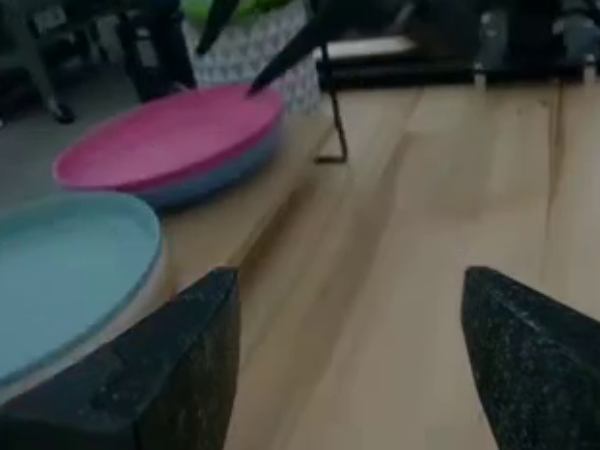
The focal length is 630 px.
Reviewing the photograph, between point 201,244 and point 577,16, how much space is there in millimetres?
528

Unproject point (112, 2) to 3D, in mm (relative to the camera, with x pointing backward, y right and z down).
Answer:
(-3855, -1173, -1394)

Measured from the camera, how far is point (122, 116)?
596 mm

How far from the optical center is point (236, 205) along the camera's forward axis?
46.7 centimetres

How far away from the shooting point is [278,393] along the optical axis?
360 millimetres

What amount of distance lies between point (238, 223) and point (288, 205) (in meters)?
0.107

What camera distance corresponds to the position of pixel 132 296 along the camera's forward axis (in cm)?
33.4

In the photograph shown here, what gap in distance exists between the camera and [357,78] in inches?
29.68

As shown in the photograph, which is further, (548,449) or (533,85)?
(533,85)

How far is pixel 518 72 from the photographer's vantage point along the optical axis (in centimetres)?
66.9

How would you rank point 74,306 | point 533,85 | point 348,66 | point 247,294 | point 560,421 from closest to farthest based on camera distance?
point 560,421 → point 74,306 → point 247,294 → point 533,85 → point 348,66

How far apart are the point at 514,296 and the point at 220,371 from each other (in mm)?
44

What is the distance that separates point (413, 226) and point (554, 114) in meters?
0.221

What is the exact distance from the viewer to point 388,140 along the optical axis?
2.024ft

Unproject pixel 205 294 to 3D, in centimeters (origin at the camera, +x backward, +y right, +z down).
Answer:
(-9.3, -1.4, 1.0)

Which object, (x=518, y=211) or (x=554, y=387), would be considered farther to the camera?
(x=518, y=211)

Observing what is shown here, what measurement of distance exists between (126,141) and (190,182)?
142 mm

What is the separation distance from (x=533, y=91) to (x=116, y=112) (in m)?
3.331

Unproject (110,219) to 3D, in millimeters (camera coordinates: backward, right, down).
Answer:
(-421, -127, -4)

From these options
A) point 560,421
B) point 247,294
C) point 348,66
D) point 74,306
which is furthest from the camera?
point 348,66

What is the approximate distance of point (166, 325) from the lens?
0.269 ft

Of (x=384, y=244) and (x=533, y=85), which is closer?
(x=384, y=244)

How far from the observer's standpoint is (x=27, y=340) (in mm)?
342
